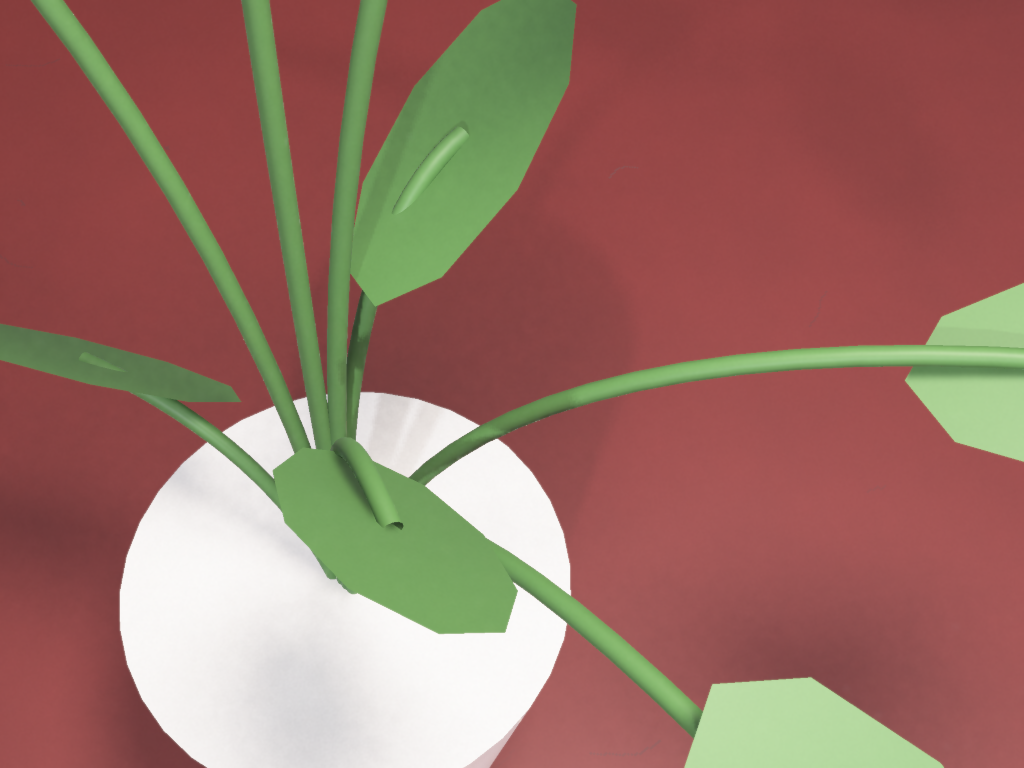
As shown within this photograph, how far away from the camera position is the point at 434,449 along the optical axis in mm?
373

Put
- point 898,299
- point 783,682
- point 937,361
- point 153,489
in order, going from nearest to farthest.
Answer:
point 783,682
point 937,361
point 153,489
point 898,299

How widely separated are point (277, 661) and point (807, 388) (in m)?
0.255

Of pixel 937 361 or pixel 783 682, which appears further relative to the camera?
pixel 937 361

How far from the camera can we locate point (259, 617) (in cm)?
34.4

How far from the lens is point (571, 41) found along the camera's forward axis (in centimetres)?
26.1

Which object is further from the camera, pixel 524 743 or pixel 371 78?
pixel 524 743

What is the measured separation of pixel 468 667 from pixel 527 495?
2.03 inches

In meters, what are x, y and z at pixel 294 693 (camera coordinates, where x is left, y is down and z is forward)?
(0.054, 0.077, 0.334)

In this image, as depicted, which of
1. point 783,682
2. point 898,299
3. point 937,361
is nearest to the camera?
point 783,682

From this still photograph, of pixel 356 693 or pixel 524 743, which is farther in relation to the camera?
pixel 524 743

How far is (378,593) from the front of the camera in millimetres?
192

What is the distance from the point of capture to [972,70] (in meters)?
0.612

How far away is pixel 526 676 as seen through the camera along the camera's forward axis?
337 mm

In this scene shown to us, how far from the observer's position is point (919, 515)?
485 millimetres

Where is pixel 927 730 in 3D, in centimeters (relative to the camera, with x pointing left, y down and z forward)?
(-13.6, 11.3, 44.1)

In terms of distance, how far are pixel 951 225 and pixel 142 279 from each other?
0.332m

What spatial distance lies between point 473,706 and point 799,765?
15.6 centimetres

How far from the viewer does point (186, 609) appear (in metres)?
0.345

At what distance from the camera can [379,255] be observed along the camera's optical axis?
0.257m

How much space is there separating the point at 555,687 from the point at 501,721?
0.385ft

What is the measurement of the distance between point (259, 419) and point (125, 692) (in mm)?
125

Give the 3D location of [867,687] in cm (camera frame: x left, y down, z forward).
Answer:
(-11.8, 10.1, 44.8)
